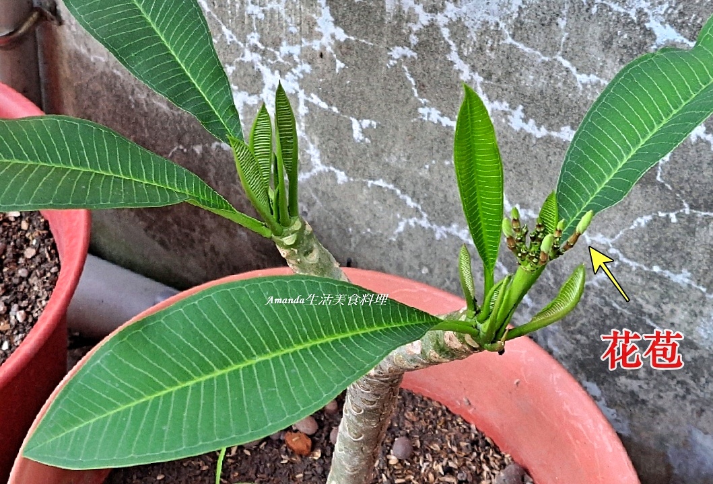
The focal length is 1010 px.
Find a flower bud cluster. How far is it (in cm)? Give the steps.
Position in the image: (540, 240)
Opposite edges: (506, 243), (583, 232)
Apparent size = sqrt((583 - 506)^2 + (243 - 232)^2) = 78 px
Actual size: about 4.8 cm
Distance from the camera = focal length * actual size / apparent size = 1010 * 4.8 / 78 = 62.2 cm
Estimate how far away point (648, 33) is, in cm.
91.4
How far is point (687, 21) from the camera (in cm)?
89.1
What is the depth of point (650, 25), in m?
0.910
